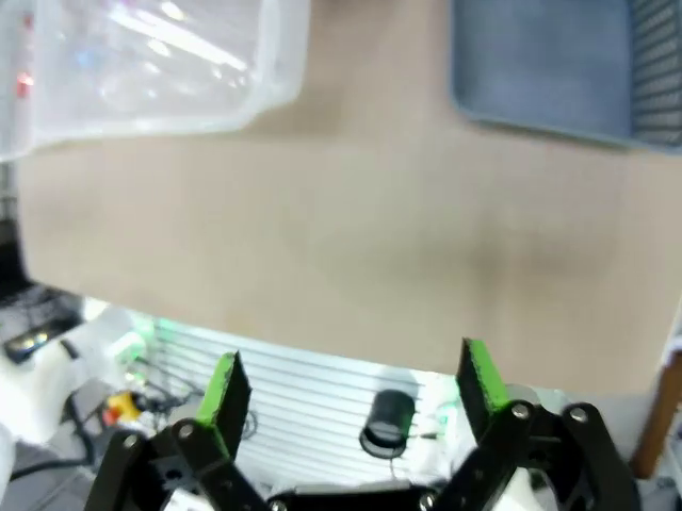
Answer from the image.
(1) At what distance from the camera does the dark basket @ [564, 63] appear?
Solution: 33.3 cm
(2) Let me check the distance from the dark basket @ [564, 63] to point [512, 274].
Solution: 25.0 cm
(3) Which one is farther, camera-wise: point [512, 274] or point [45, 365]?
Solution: point [45, 365]
